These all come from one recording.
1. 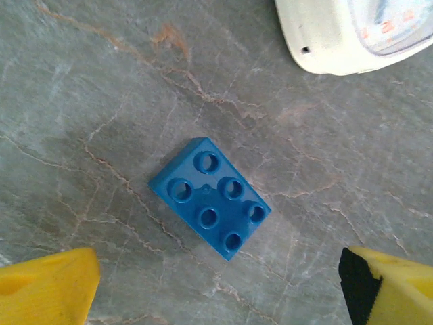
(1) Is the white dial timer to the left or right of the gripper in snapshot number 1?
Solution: right
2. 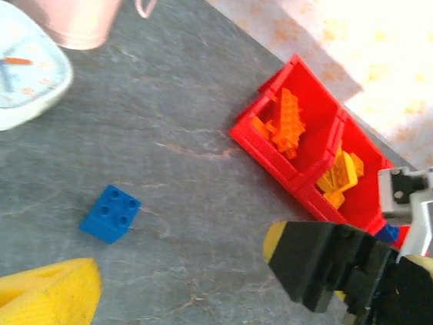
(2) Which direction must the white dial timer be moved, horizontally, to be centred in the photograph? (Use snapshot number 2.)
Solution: right
